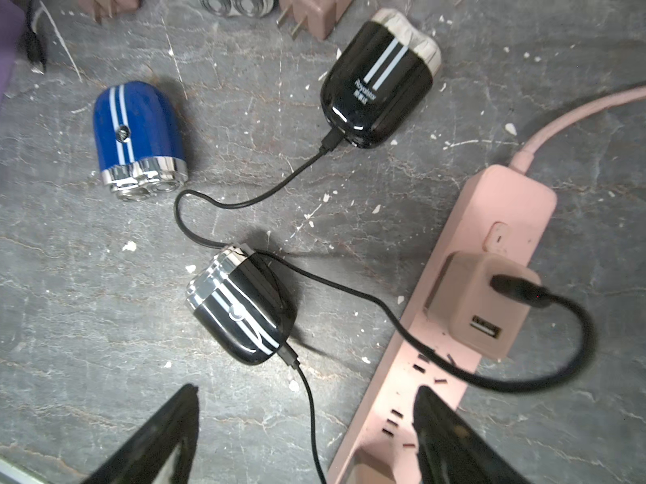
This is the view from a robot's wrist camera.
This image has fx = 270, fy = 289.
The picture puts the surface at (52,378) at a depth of 204 mm.
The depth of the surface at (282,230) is 199 mm.
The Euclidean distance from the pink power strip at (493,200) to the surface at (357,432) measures 160 mm.
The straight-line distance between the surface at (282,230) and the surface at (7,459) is 285 mm.
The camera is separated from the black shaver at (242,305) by 167 mm.
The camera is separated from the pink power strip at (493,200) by 168 mm.
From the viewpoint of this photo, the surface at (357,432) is 177 mm away.
